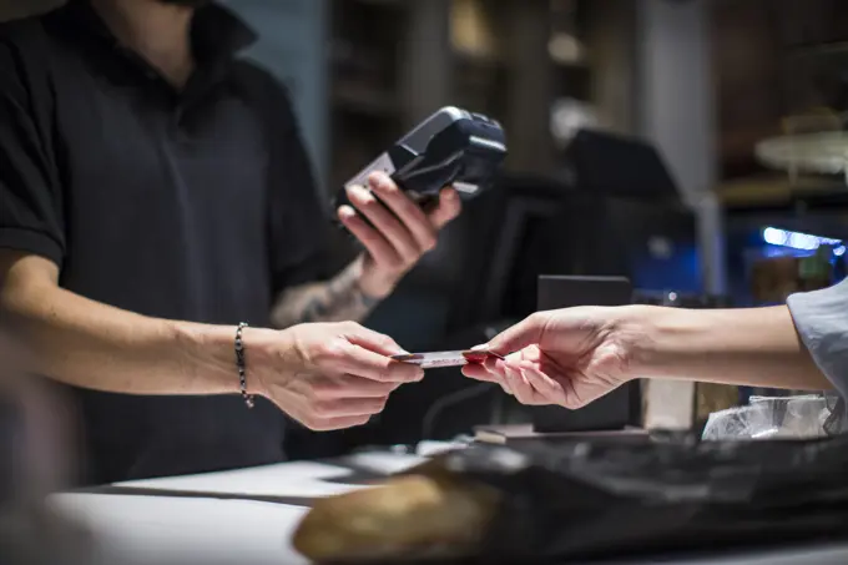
**Find the depth of the beaded bracelet at 242,366. I need it in mm. A rough figure will do.**
approximately 1078 mm

**Need to know how long the beaded bracelet at 242,366 is before moving on. I need it in mm. A rough figure will do.**
approximately 65 mm

**What length does the red credit card at 447,358 have (mm)? A rough figure will do.**
approximately 82 mm

**Give the 3D distance separating the beaded bracelet at 242,366 and the red credit card at 447,358. I need it in mm. A rough figure will do.**
approximately 166 mm

